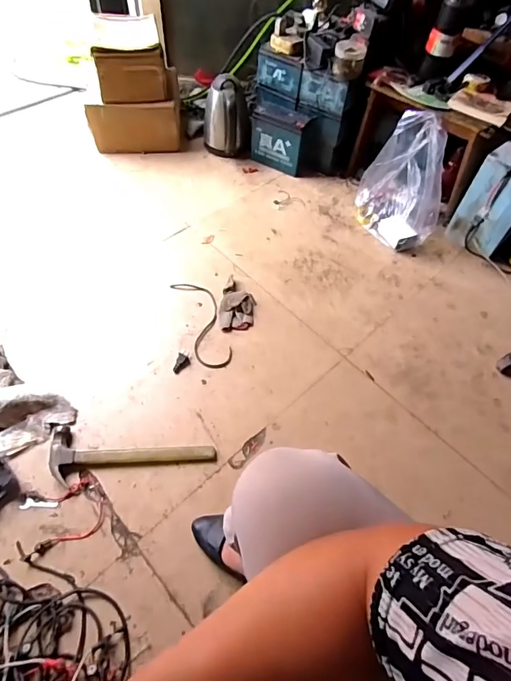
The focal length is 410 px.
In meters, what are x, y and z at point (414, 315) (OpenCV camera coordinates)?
(0.429, -0.068, 1.100)

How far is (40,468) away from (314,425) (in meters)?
0.565

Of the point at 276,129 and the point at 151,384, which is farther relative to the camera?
the point at 276,129

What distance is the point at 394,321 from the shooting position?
3.521 ft

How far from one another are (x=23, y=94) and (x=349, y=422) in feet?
6.334

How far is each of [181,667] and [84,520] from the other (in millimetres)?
581

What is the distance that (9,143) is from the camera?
1408mm

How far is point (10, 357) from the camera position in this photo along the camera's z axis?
95.1 cm

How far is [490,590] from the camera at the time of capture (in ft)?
0.602

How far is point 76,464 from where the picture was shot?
80.7cm

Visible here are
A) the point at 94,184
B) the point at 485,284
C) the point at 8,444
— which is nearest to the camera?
the point at 8,444

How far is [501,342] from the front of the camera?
41.16 inches

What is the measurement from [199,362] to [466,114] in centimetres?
96.2

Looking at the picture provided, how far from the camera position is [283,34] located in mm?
1224

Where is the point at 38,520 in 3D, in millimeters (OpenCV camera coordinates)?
(-401, 334, 757)

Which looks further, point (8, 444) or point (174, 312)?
point (174, 312)

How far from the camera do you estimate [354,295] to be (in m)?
1.114

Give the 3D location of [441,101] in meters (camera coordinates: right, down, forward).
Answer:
(0.504, -0.648, 1.110)

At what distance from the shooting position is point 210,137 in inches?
54.62

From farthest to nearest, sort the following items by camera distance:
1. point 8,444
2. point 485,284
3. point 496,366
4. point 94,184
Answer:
point 94,184 > point 485,284 > point 496,366 > point 8,444

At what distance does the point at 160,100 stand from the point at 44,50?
1079 mm

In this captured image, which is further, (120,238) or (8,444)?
(120,238)

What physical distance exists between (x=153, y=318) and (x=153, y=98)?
0.763 m
